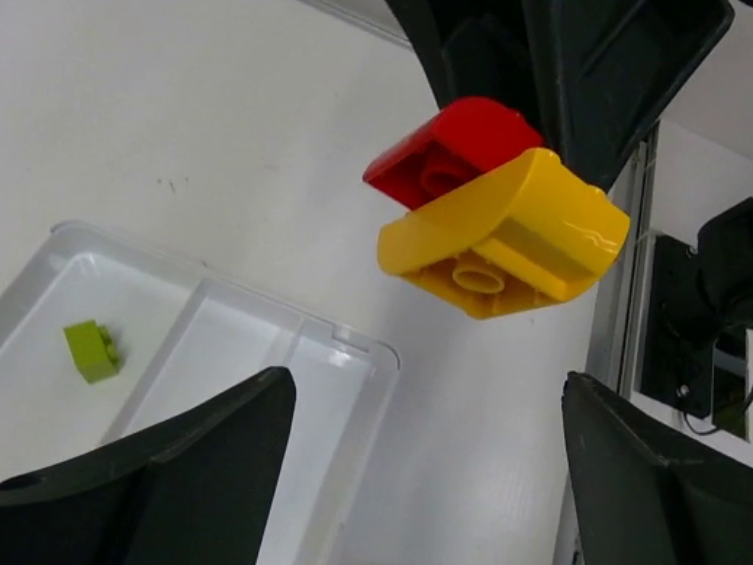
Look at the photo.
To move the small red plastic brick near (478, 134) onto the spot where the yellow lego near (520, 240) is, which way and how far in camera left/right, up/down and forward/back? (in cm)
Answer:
right 0.9; down 2.6; back 0.7
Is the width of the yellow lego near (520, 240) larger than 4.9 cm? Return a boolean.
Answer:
false
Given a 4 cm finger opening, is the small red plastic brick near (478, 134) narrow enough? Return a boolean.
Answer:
true
